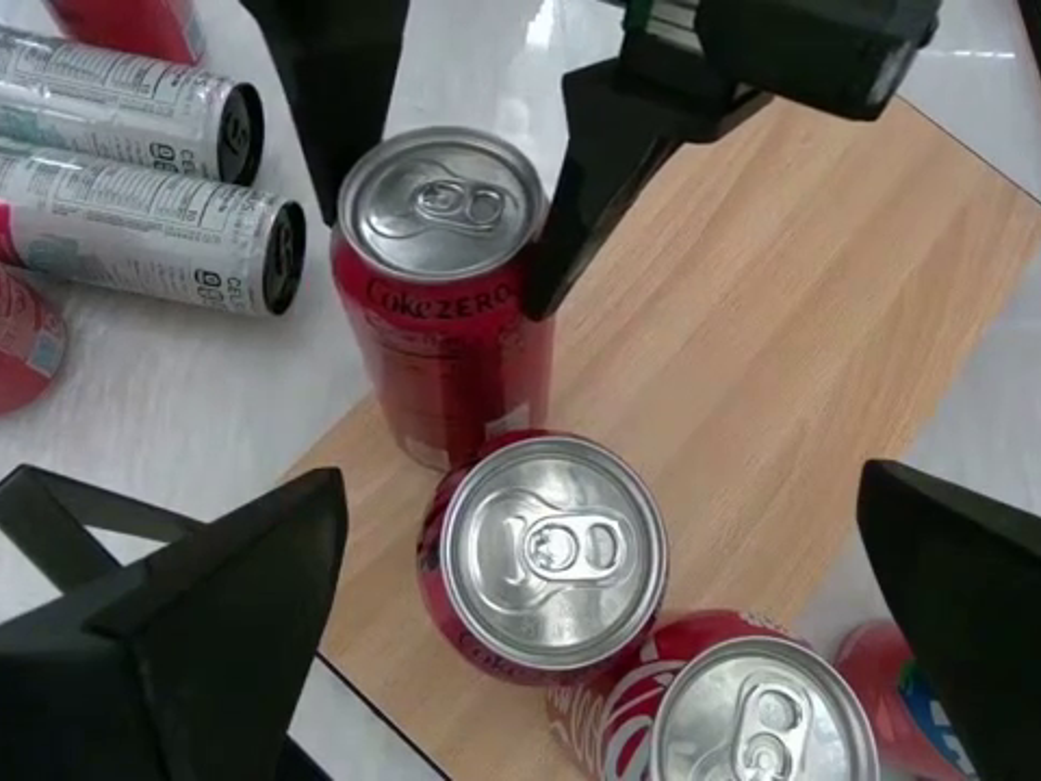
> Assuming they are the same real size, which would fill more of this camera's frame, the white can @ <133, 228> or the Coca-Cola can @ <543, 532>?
The Coca-Cola can
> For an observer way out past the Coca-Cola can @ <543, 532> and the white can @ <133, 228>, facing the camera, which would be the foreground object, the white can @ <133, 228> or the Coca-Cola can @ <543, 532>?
The white can
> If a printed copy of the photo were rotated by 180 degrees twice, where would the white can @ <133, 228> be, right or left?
Left
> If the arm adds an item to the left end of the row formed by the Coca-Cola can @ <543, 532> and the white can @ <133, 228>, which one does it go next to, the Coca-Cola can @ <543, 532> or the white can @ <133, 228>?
The white can
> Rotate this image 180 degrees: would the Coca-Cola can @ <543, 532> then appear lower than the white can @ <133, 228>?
No
